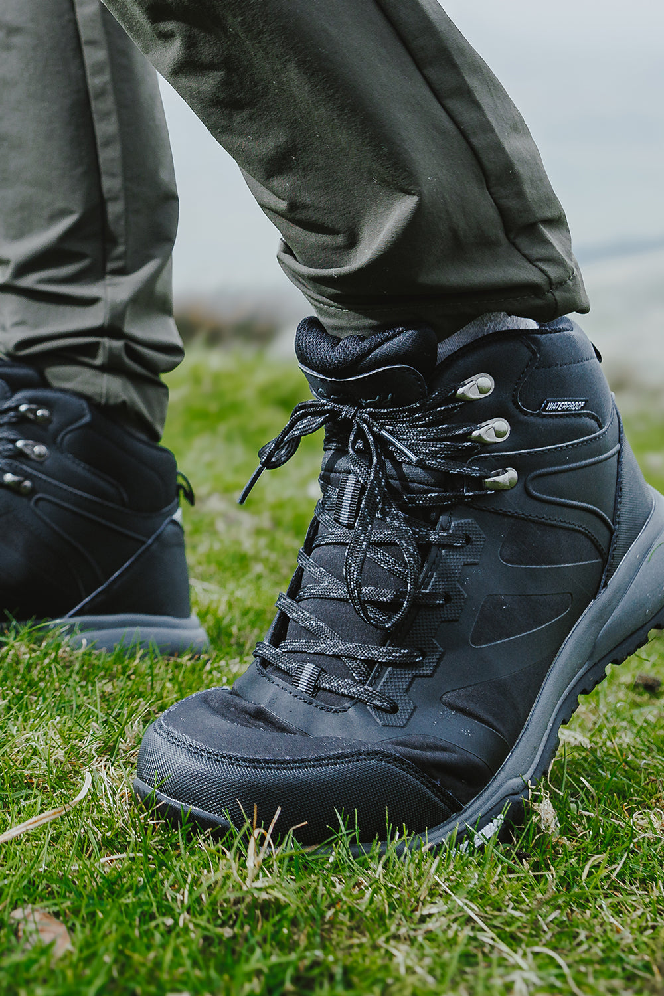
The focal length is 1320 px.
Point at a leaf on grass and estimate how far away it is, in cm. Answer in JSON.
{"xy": [42, 929], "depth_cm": 36.8}
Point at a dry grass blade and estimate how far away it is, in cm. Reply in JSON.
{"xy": [252, 846], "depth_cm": 40.3}
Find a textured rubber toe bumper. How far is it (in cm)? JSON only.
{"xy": [287, 785], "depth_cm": 42.5}
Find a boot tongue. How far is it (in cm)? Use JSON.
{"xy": [360, 384], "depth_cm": 46.1}
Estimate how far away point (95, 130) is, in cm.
61.1
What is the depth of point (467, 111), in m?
0.428
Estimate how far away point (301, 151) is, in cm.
42.5
